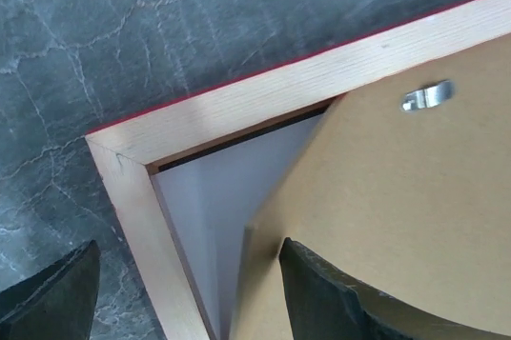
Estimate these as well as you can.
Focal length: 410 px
Are the gripper fingertips closer than 6.7 centimeters to the small metal clip at (429, 96)? Yes or no?
=> no
